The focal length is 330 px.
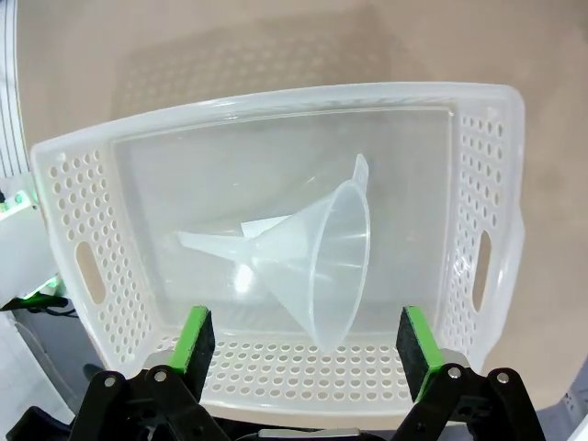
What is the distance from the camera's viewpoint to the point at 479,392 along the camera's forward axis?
0.08m

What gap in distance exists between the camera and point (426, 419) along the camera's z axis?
7.2 centimetres

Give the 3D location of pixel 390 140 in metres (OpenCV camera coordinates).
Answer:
(0.061, -0.056, 0.210)

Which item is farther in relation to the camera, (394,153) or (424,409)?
(394,153)

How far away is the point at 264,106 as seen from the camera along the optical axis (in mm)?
143

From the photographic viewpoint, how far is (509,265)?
0.16m

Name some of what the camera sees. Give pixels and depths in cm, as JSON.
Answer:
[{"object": "funnel", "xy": [322, 258], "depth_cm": 24.9}]

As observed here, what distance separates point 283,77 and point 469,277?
0.18 meters

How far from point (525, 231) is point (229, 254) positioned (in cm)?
23.7

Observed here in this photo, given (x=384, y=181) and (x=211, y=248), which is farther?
(x=211, y=248)

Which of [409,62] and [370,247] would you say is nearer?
[409,62]

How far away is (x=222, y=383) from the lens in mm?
244

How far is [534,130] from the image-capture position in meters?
0.19

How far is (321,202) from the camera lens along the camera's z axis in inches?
9.19

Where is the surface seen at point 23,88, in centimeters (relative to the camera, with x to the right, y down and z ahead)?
(-27.0, -13.5, 22.9)

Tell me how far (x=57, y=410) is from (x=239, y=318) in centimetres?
302.7

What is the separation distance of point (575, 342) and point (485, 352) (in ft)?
0.65

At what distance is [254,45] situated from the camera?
198mm
